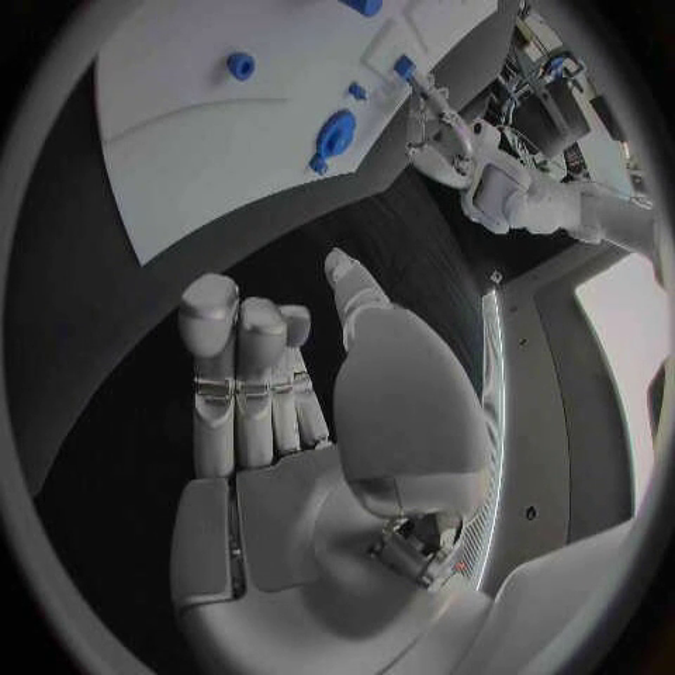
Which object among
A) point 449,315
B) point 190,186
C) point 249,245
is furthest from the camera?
point 449,315

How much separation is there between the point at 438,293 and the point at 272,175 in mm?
1679

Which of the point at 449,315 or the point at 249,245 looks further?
the point at 449,315

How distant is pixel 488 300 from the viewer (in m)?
2.694

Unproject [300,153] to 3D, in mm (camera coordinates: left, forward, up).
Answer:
(40, 192, 182)

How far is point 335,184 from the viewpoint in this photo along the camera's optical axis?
1.175 ft

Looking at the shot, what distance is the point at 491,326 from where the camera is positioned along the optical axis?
7.715ft

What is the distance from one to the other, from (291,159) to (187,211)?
131 mm

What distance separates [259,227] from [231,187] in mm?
128

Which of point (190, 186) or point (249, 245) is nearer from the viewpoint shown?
point (190, 186)

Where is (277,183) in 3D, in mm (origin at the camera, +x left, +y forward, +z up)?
(71, 210, 160)

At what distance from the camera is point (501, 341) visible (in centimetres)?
207.7

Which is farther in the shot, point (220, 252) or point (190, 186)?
point (220, 252)

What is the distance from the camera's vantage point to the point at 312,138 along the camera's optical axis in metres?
0.182

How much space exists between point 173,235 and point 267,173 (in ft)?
0.385

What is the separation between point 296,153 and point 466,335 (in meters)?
2.251

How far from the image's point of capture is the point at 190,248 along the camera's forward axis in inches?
7.46

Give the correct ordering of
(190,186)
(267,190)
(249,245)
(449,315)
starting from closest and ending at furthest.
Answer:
(190,186) < (267,190) < (249,245) < (449,315)

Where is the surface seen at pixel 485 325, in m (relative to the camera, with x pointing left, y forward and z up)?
(-2.442, 2.441, 0.144)

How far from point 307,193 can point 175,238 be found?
0.244 m

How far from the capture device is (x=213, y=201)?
15.1 centimetres

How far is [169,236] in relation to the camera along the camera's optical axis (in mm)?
132

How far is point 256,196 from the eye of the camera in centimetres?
19.8
